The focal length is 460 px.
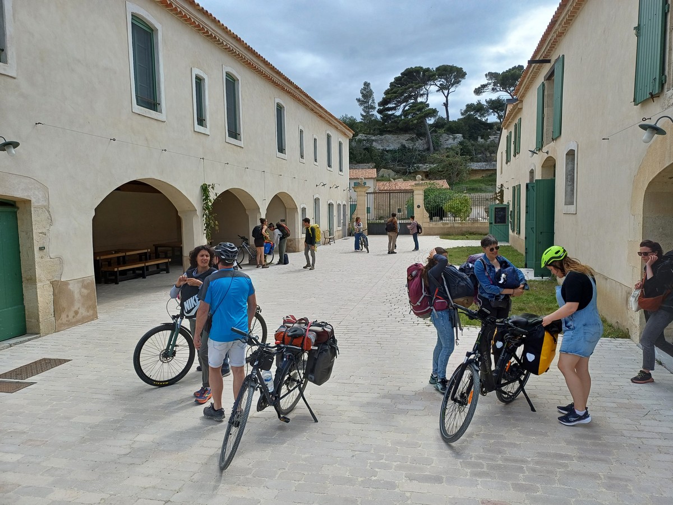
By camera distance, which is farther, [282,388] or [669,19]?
[669,19]

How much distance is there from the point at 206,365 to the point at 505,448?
3.02m

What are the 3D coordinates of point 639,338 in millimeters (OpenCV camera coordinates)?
(4176, 1188, 6402)

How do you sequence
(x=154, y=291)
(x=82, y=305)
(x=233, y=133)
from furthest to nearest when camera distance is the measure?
(x=233, y=133) > (x=154, y=291) > (x=82, y=305)

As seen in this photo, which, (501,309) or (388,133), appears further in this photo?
(388,133)

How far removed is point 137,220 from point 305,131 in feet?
29.0

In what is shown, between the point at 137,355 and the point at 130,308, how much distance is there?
16.1 feet

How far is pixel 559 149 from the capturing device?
11164 mm

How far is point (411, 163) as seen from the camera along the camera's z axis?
6844 cm

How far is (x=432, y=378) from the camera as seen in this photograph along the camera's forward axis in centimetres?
522

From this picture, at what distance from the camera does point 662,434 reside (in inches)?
159

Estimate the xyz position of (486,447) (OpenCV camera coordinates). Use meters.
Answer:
(1.25, 1.63, 3.87)

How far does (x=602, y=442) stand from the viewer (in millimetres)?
3898

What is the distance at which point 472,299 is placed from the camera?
4.91 metres

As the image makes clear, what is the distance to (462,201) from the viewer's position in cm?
2866

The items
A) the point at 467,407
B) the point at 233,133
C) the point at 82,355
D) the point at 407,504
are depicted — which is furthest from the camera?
the point at 233,133

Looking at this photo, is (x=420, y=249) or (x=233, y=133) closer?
(x=233, y=133)

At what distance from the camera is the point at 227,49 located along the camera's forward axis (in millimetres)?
13867

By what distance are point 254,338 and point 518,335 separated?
7.85 feet

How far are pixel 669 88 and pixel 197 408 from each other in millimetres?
6388

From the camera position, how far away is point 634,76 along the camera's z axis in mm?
6371

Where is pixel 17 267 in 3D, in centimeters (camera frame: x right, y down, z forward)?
(-512, 24, 744)

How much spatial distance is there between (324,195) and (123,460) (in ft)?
72.2
